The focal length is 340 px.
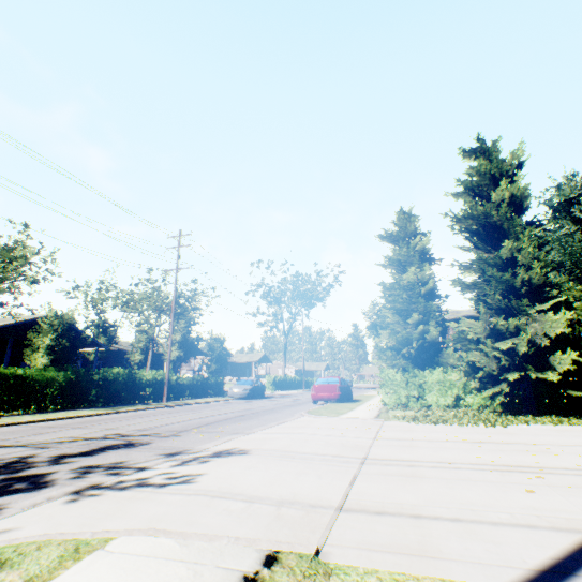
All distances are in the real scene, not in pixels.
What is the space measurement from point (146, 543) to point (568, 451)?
7.74 metres

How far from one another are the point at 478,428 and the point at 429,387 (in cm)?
726

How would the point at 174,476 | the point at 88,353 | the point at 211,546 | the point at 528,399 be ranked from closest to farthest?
1. the point at 211,546
2. the point at 174,476
3. the point at 528,399
4. the point at 88,353

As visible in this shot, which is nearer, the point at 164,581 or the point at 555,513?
the point at 164,581

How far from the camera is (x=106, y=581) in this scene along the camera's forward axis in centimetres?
237

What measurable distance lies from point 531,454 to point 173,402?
68.5 feet

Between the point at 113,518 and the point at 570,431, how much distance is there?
11096mm

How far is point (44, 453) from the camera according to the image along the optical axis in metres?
7.05

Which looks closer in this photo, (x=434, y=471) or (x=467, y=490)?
(x=467, y=490)

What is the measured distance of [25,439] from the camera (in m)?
8.91

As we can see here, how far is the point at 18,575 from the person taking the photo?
246cm

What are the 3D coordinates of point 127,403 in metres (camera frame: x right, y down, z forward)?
(-10.15, 6.97, 21.54)

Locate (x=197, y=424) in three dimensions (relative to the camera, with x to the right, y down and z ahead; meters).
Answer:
(-3.07, 4.41, 11.45)

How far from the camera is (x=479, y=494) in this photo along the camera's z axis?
4.32 metres

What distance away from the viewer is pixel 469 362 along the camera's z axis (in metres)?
14.6

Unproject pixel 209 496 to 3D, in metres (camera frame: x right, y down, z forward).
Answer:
(-0.97, 2.46, 4.17)

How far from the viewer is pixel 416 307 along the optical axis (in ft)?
65.5

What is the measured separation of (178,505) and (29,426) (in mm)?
11373

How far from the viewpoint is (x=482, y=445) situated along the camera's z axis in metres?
7.51

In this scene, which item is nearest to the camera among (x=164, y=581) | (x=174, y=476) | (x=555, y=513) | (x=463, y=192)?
(x=164, y=581)

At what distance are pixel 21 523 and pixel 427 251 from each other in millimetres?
21601

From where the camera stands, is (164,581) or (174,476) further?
(174,476)

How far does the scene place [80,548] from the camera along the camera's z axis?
112 inches
